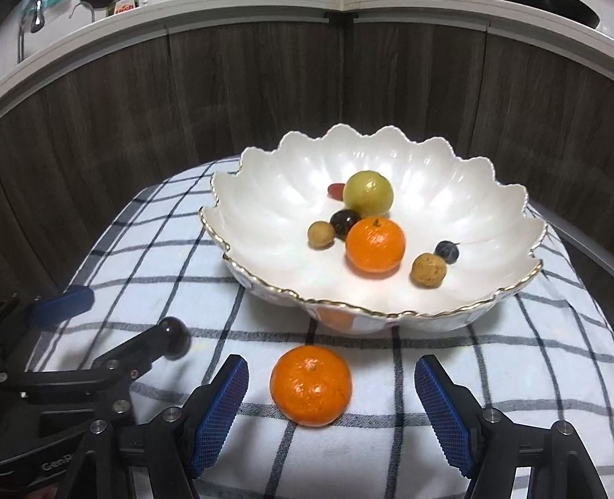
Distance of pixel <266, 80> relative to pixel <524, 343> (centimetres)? 65.2 centimetres
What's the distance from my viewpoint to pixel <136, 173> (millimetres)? 469 millimetres
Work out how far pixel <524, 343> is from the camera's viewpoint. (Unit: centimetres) 15.1 centimetres
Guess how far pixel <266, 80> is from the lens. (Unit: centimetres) 54.7 centimetres
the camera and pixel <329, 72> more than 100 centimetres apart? no
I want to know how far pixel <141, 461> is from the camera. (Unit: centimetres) 5.6 centimetres
